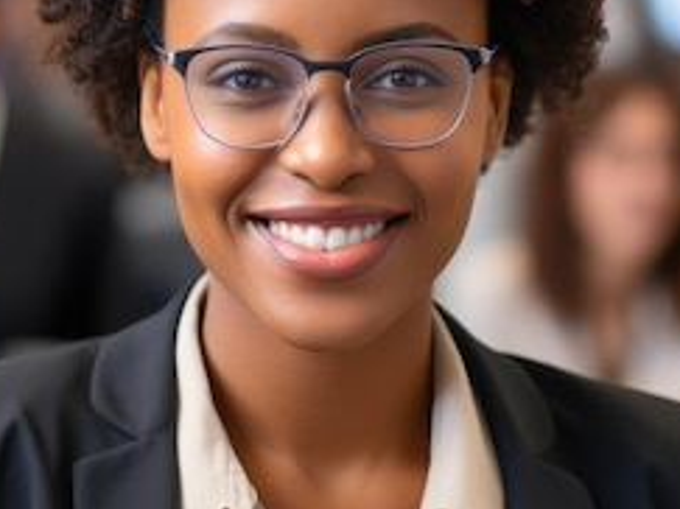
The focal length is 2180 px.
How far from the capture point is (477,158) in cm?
128

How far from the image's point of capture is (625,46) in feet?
23.9

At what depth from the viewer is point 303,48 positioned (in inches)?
47.6

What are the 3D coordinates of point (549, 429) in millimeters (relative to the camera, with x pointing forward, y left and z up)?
(1356, -130, -109)

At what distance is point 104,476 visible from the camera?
4.11 feet

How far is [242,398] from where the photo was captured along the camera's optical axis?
133 centimetres

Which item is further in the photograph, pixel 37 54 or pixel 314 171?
pixel 37 54

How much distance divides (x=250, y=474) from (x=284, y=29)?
279 millimetres

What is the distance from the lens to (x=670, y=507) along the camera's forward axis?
133 centimetres

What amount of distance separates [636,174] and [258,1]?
2479 millimetres

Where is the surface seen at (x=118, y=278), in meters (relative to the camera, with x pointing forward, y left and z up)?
(3.21, 0.32, -0.03)

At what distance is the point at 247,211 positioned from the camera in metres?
1.24

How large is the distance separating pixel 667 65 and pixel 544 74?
2.73 meters

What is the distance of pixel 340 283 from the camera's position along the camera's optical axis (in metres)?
1.23

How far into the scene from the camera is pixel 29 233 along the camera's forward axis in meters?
3.07

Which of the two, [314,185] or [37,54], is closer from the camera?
[314,185]

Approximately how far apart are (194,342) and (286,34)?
0.74ft

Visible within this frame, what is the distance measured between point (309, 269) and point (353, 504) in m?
0.18

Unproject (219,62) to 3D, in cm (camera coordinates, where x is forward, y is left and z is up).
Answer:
(123, 7, 11)

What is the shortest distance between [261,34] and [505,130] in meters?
0.24
